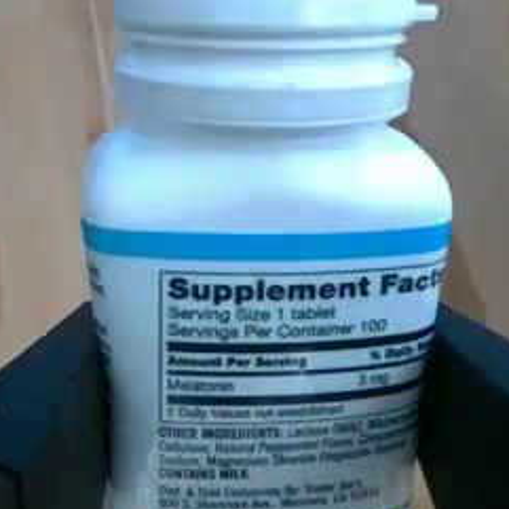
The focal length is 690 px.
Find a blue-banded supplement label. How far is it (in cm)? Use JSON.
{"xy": [269, 326], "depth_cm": 8.2}
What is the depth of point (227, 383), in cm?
8.4
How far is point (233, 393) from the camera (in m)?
0.084
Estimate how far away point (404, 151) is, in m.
0.086
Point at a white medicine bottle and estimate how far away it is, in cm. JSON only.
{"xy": [269, 210], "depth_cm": 8.0}
